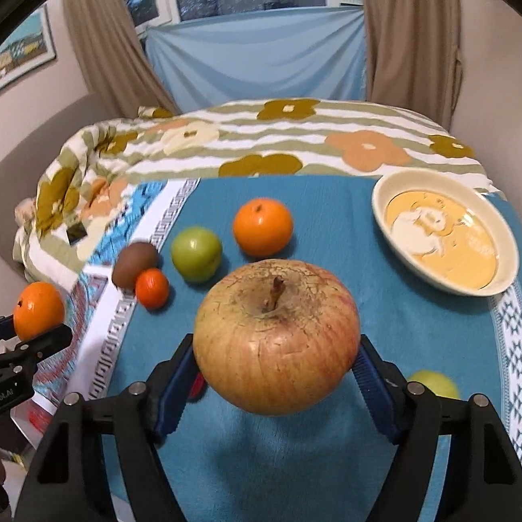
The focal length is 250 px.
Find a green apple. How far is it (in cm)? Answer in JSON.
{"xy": [196, 259], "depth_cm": 21.4}
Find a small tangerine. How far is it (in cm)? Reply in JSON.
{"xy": [152, 294], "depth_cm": 21.4}
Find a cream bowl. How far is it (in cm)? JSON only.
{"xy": [423, 176], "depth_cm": 27.3}
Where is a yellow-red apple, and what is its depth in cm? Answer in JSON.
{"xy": [276, 337], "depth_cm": 7.8}
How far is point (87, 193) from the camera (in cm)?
70.9
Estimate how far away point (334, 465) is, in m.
0.139
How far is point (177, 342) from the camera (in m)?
0.211
